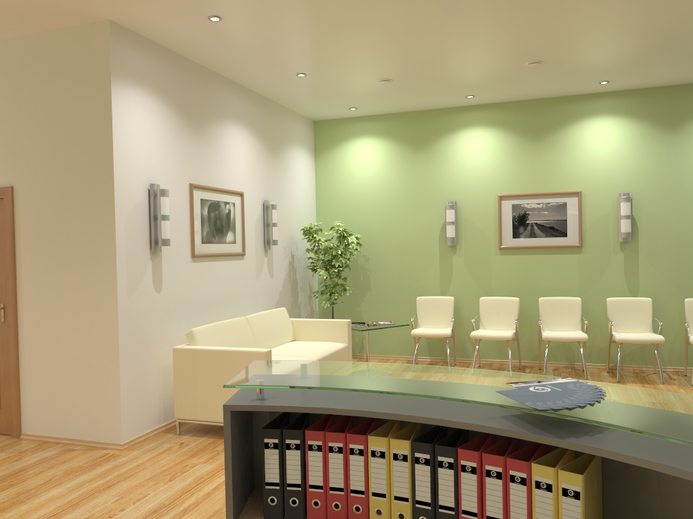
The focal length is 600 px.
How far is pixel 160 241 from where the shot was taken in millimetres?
5019

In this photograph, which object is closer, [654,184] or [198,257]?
[198,257]

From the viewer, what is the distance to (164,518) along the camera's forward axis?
3.46 m

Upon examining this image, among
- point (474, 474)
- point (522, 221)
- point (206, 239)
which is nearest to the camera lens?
point (474, 474)

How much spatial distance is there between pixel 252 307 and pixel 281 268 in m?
0.87

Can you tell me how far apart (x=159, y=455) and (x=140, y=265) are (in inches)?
59.4

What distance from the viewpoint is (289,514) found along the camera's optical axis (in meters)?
1.82

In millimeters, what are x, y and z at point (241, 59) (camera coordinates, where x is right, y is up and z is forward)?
(-998, 1897, 5692)

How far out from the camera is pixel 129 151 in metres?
4.83

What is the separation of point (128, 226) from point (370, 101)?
3.72m

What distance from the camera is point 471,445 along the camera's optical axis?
168 centimetres

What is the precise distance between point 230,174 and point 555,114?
4.06 metres

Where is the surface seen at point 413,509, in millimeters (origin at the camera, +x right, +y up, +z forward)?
(190, -714, 1713)

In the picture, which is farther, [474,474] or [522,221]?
[522,221]

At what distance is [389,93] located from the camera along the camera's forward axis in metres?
7.07

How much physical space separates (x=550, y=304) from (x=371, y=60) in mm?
3668

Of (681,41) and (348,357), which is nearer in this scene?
(681,41)

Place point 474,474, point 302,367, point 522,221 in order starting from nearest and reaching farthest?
point 474,474 < point 302,367 < point 522,221

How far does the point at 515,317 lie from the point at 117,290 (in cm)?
472

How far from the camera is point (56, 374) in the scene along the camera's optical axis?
4900mm

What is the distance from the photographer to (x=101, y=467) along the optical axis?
14.2 ft

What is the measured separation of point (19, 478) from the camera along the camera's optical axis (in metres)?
4.15

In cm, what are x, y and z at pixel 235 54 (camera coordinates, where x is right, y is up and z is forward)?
(-102, 189, 553)
